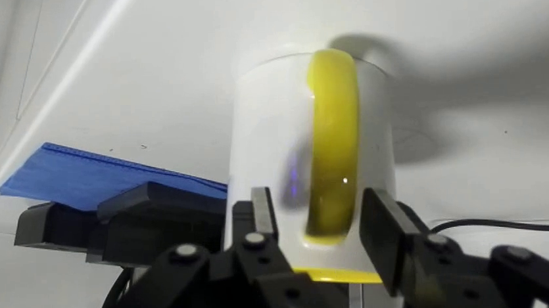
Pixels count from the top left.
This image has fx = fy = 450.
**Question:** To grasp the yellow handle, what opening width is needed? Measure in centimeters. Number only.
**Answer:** 1.7

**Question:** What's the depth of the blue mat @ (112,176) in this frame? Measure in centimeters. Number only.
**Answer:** 43.8

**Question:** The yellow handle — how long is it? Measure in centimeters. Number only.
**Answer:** 7.6

